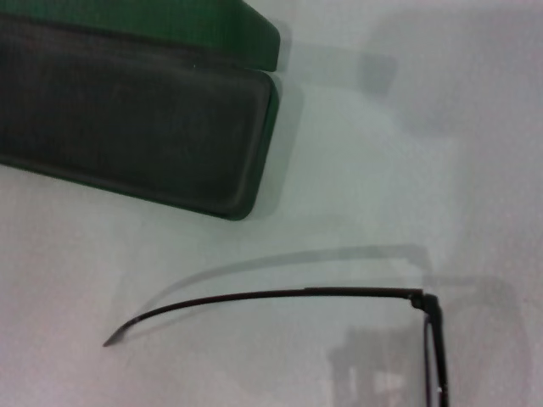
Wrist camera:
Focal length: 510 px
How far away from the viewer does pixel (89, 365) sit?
21.6 centimeters.

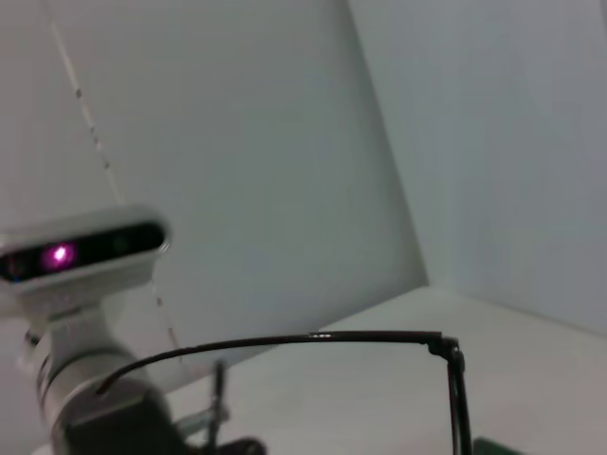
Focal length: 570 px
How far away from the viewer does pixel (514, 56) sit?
53.9 centimeters.

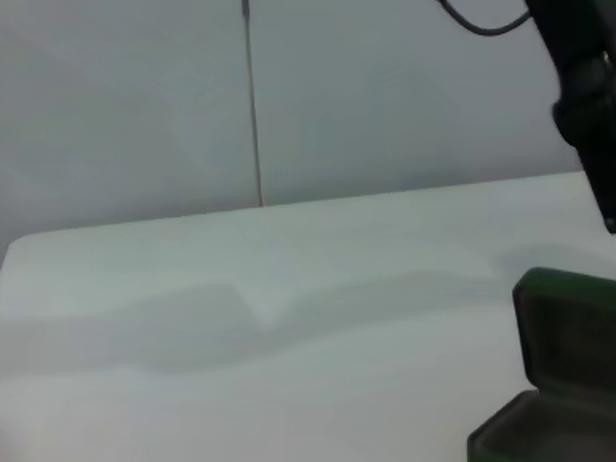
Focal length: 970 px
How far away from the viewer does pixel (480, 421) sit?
49.1 centimeters.

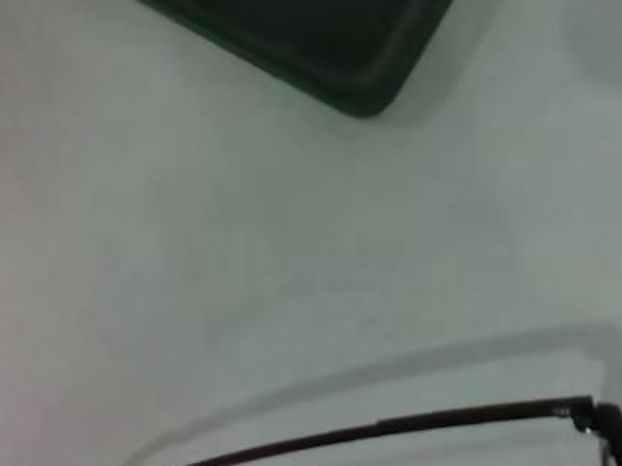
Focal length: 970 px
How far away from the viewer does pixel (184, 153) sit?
21.8 centimeters.

